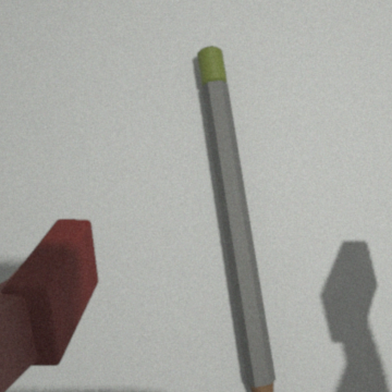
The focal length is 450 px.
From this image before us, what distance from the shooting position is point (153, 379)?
16.1 centimetres

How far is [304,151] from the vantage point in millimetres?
168

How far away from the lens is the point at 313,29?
17.4 cm

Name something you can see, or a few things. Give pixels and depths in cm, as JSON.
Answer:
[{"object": "pencil", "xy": [238, 234], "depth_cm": 15.6}]

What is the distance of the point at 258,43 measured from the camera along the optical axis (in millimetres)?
174

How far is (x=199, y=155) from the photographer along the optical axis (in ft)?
0.558

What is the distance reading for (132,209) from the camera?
169mm

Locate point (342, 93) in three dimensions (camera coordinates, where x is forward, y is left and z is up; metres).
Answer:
(0.170, -0.057, 0.040)

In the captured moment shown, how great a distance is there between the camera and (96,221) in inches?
6.67

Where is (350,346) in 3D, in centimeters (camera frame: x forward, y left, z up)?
(15.8, -5.5, -5.4)

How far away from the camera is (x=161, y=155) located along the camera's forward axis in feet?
0.561
